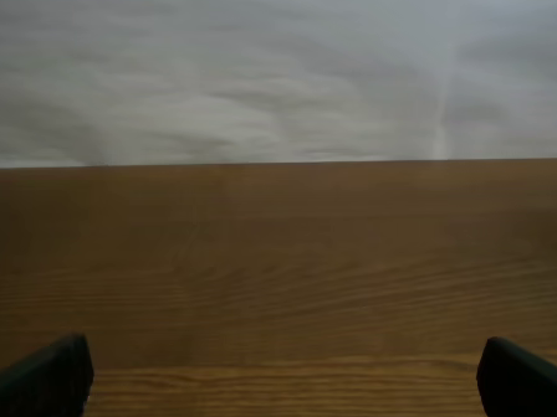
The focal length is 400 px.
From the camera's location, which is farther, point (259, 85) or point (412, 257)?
point (259, 85)

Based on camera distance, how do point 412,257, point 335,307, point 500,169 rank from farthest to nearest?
point 500,169, point 412,257, point 335,307

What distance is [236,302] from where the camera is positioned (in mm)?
370

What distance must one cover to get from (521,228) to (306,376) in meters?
0.335

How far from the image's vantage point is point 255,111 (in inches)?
24.03

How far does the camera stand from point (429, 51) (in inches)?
22.54

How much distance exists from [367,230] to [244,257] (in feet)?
0.492

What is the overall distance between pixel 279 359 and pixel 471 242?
267 millimetres

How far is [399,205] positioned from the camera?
1.723 feet

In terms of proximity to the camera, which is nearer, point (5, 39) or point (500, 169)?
point (5, 39)

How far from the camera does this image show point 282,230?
475 millimetres

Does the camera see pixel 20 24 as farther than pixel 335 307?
Yes

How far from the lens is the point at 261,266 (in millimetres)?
415

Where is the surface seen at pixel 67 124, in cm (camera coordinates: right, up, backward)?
(-31.7, 12.6, -60.6)

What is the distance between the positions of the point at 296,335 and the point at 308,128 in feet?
1.223

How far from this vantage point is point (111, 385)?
0.294m

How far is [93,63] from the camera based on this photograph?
0.566 meters

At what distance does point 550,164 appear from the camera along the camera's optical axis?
63.7 cm

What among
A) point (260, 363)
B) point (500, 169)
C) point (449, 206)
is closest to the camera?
point (260, 363)

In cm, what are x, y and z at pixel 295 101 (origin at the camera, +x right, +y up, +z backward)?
(2.5, 16.1, -60.4)

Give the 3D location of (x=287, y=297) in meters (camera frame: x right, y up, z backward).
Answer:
(0.009, -0.083, -0.374)

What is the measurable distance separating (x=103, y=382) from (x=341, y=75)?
488mm

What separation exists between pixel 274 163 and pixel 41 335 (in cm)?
41.2
